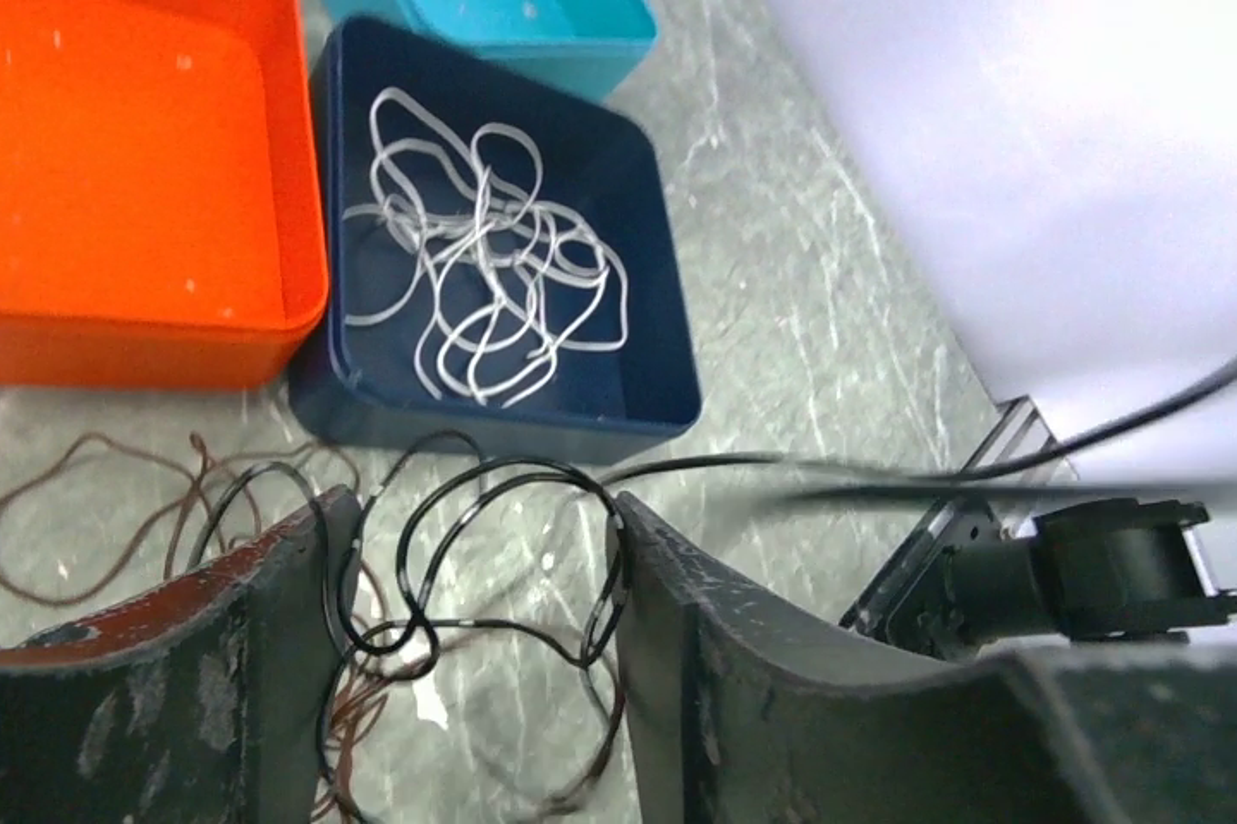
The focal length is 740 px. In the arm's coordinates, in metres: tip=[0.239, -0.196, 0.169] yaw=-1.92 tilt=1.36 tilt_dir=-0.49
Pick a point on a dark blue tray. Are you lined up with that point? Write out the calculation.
Dark blue tray: at (378, 412)
Spot straight below the gripper: (264, 617)
Gap right in the image ≈ 0.020 m
Gap up in the image ≈ 0.070 m
Image right, in the arm's axes = (cos(yaw), sin(yaw)) = (cos(-1.92), sin(-1.92)) = (-0.342, -0.940)
Image up, in the arm's axes = (-sin(yaw), cos(yaw)) = (0.940, -0.342)
Move = gap right * image right + gap up * image up = 0.020 * (-0.342, -0.940) + 0.070 * (0.940, -0.342) = (0.059, -0.043) m
New position = tip + move = (0.239, -0.196) + (0.059, -0.043) = (0.298, -0.239) m
Distance to move = sqrt(0.059^2 + (-0.043)^2) = 0.073 m
Lined up (within 0.02 m)? 0.073 >= 0.02, so no
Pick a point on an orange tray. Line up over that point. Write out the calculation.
Orange tray: at (55, 198)
Spot straight below the gripper: (264, 617)
Gap right in the image ≈ -0.104 m
Gap up in the image ≈ 0.147 m
Image right, in the arm's axes = (cos(yaw), sin(yaw)) = (cos(-1.92), sin(-1.92)) = (-0.342, -0.940)
Image up, in the arm's axes = (-sin(yaw), cos(yaw)) = (0.940, -0.342)
Move = gap right * image right + gap up * image up = -0.104 * (-0.342, -0.940) + 0.147 * (0.940, -0.342) = (0.174, 0.047) m
New position = tip + move = (0.239, -0.196) + (0.174, 0.047) = (0.413, -0.149) m
Distance to move = sqrt(0.174^2 + 0.047^2) = 0.180 m
Lined up before the move (within 0.02 m)? 0.180 >= 0.02, so no
